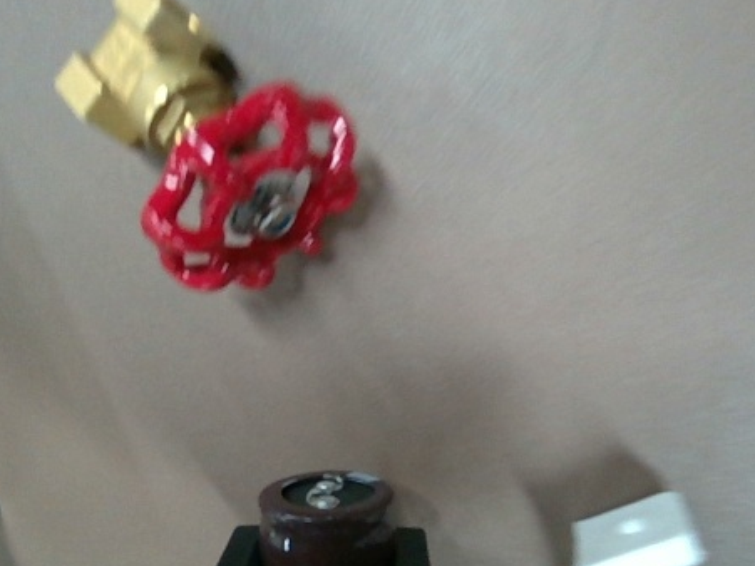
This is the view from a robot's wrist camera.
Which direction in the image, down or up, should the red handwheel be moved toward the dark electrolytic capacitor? down
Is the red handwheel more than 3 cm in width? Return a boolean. True
